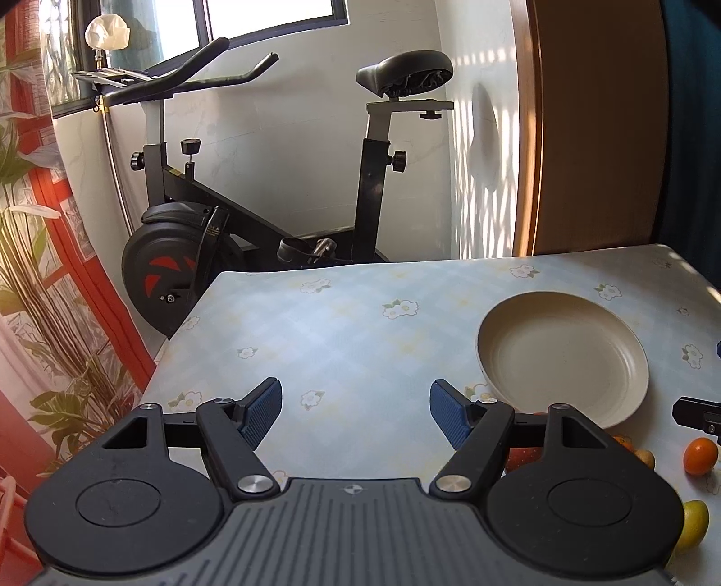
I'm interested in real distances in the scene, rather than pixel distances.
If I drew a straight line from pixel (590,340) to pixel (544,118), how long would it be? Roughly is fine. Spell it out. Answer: Three hundred twenty-four millimetres
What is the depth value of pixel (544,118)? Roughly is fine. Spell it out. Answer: Three hundred eighty-three millimetres
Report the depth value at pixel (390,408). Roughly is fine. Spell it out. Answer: Two hundred ninety-nine millimetres
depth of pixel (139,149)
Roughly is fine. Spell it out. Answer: Nine hundred twenty-four millimetres
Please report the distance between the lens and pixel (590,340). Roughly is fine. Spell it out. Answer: Three hundred eight millimetres
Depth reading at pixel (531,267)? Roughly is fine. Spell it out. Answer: Four hundred fifty-five millimetres
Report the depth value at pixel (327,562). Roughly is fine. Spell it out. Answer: Thirty-eight millimetres
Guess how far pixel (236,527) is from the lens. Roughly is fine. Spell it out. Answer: Forty-four millimetres
